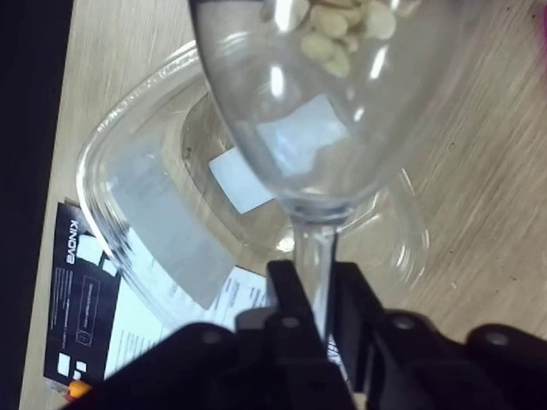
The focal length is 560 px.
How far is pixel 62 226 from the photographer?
516mm

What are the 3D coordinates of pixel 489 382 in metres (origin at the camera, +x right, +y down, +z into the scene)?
(0.037, 0.031, 0.102)

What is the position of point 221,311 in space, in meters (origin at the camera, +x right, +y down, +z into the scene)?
(-0.047, 0.097, 0.503)

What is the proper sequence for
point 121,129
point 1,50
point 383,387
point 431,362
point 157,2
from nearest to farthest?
point 431,362 < point 383,387 < point 121,129 < point 157,2 < point 1,50

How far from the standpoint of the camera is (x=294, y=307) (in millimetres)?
137

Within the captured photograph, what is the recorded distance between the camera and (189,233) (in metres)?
0.432

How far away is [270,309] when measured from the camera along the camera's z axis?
0.482 ft

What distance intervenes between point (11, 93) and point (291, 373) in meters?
1.702

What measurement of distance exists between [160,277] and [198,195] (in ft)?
0.308

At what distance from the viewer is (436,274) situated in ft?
1.427

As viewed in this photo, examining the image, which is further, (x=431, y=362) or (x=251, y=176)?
(x=251, y=176)

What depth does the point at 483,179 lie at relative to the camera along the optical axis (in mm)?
400

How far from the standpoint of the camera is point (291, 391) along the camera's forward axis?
9.5 cm

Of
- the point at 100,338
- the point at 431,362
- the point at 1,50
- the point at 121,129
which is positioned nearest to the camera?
the point at 431,362

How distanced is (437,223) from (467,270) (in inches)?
1.67

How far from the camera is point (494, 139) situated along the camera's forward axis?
388 mm

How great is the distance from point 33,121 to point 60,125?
124.5 centimetres

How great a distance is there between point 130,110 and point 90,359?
1.146 ft

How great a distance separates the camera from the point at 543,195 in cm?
39.4

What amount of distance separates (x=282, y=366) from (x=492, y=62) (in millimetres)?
321

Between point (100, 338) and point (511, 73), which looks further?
point (100, 338)

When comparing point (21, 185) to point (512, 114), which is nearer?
point (512, 114)

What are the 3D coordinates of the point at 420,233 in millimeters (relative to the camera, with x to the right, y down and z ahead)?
(104, 21, 416)
